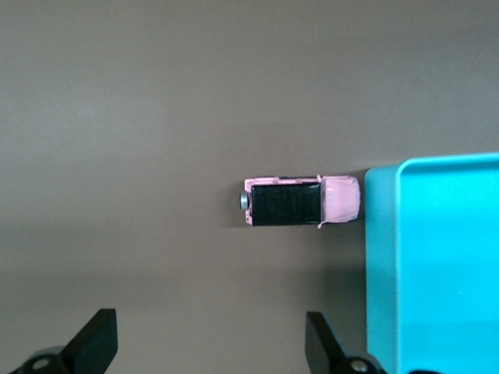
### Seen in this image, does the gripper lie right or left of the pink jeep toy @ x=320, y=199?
left

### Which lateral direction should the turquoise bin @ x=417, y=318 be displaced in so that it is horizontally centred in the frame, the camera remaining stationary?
left

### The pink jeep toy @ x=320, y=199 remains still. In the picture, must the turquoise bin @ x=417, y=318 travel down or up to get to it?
up

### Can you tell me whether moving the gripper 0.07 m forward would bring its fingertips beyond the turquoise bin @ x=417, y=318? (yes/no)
no

